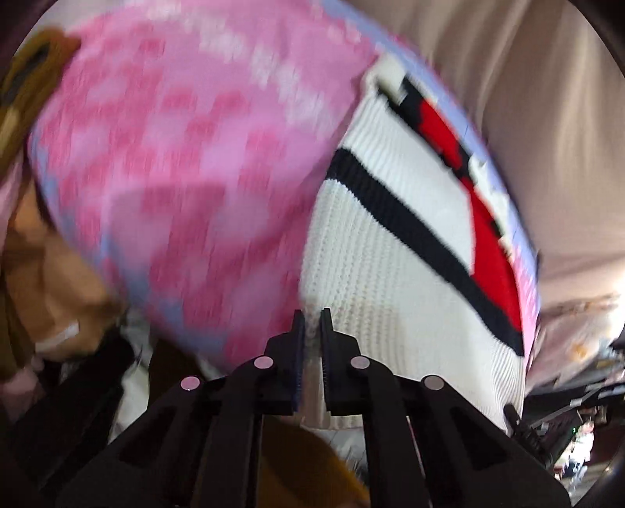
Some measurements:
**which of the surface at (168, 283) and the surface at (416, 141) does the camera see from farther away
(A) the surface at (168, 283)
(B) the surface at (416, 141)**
(B)

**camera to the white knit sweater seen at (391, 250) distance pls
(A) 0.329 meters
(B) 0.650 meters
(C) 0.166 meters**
(C)

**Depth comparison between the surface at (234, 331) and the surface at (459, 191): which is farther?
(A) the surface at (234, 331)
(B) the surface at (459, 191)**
(B)

